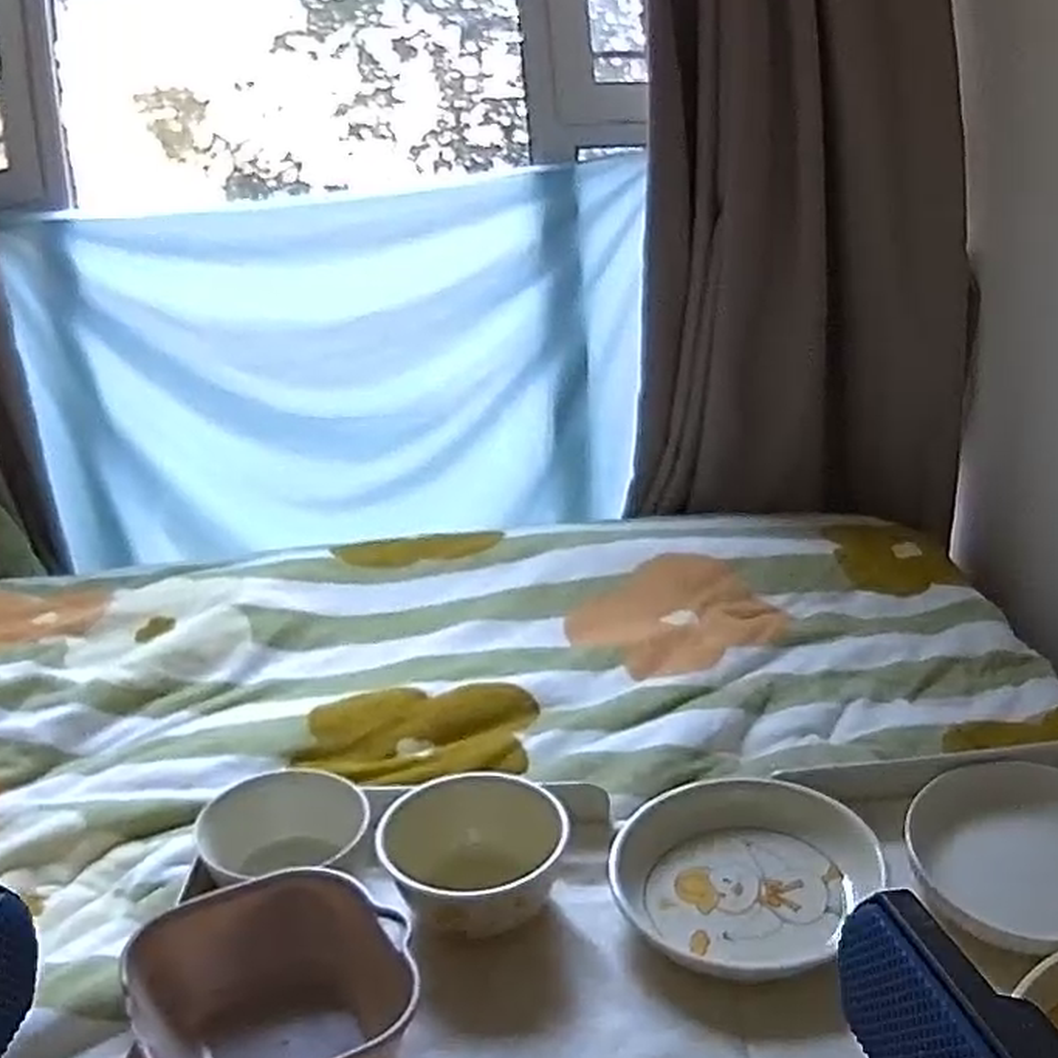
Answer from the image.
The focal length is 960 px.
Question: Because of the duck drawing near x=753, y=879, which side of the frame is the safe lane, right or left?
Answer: Left.

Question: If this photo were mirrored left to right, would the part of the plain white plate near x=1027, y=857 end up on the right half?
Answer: No.

